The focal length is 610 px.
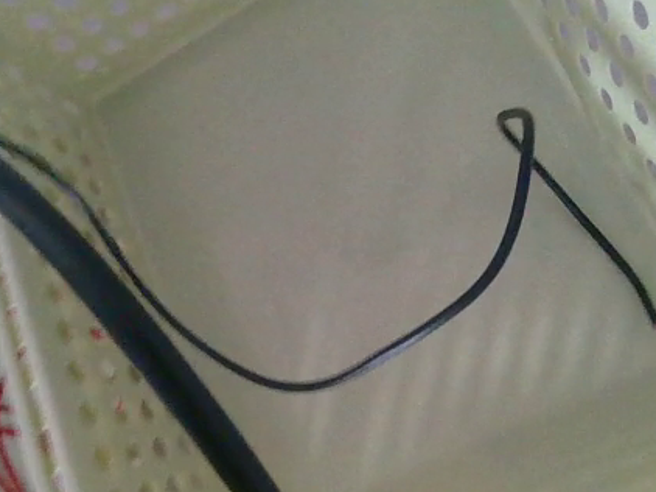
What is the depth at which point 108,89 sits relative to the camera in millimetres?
299

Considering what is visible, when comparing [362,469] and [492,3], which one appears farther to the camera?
[492,3]

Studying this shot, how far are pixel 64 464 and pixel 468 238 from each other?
161mm

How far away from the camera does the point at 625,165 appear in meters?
0.221

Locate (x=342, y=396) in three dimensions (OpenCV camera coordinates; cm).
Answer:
(0.6, 5.9, 23.6)

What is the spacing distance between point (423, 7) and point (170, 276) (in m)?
0.158

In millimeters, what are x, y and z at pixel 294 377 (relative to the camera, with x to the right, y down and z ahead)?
(-13, 53, 243)

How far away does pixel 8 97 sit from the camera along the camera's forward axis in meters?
0.242

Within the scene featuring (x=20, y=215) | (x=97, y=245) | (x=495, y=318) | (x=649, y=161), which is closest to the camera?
(x=20, y=215)

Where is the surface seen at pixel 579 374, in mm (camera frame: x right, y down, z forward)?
(89, 45, 214)

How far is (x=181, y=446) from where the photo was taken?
0.229 metres

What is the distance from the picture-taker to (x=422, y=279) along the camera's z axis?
0.238 m

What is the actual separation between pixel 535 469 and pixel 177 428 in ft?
0.439

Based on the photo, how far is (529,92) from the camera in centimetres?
24.4

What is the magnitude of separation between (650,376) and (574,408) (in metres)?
0.028

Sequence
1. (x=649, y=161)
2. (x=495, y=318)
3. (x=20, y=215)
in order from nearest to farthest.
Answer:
1. (x=20, y=215)
2. (x=649, y=161)
3. (x=495, y=318)

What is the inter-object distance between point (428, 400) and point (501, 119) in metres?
0.113

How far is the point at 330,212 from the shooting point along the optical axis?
0.839 ft

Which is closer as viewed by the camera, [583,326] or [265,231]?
[583,326]

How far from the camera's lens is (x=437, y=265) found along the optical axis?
0.238 metres

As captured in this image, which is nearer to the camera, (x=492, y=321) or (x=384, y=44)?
(x=492, y=321)

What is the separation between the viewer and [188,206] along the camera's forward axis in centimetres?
27.6

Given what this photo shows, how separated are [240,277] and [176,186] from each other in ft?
0.181
